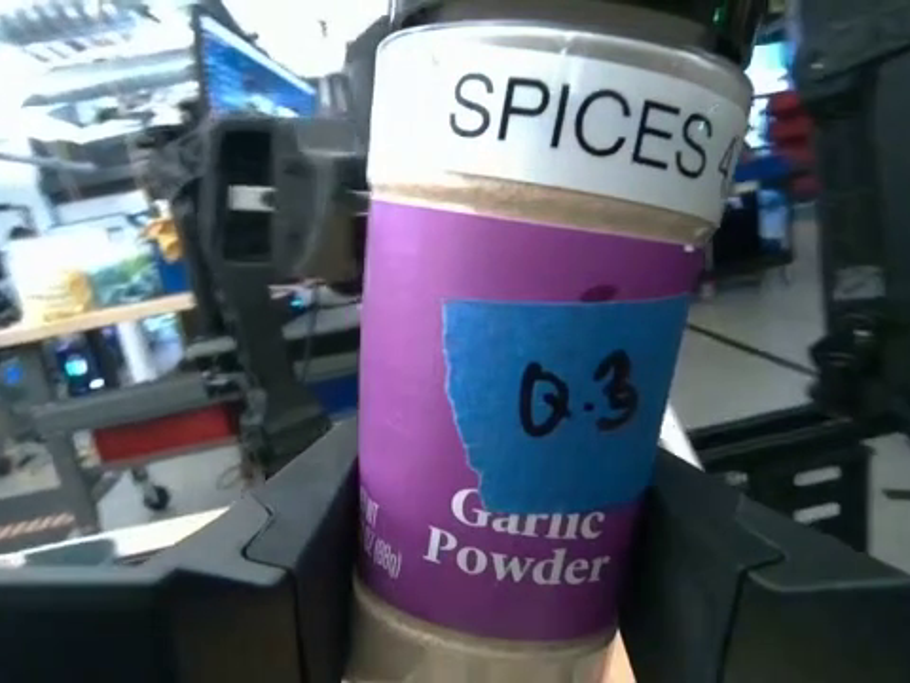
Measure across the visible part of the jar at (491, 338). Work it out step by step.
True span ≈ 3.9 cm
Endpoints: (361, 333), (678, 347)
Apparent span = √((678 - 361)² + (347 - 333)²) = 317 px
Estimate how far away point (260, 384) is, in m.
0.569
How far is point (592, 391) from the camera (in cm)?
6.9
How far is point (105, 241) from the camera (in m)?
2.041
